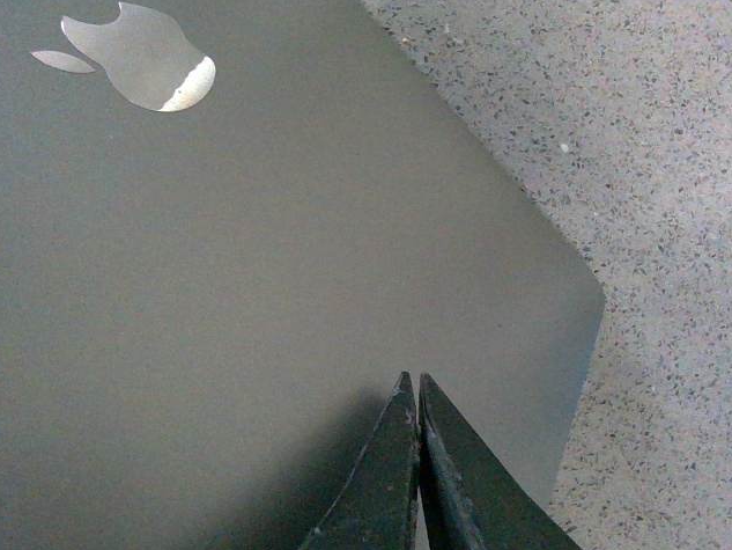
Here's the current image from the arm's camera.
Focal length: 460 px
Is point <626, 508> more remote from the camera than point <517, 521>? yes
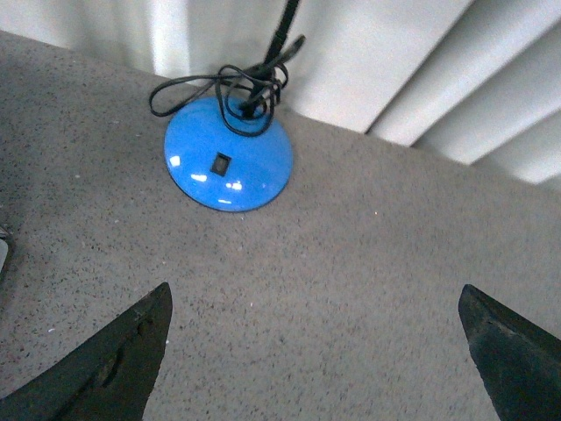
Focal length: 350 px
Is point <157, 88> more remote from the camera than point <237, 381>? yes
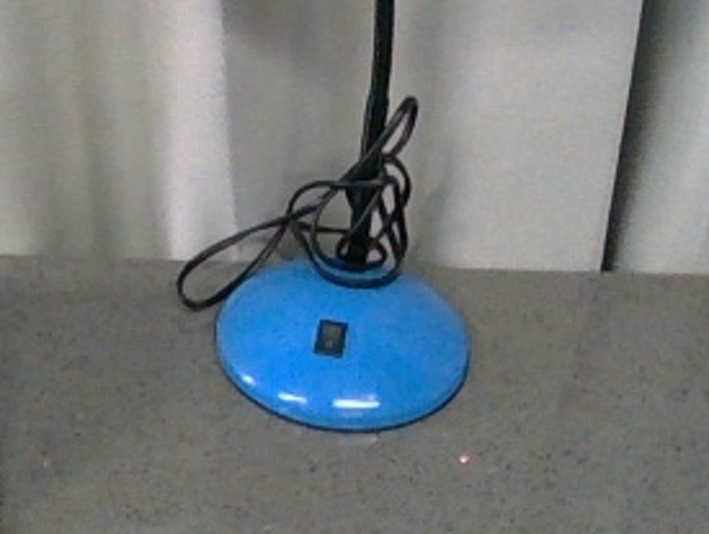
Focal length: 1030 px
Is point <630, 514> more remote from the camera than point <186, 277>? no
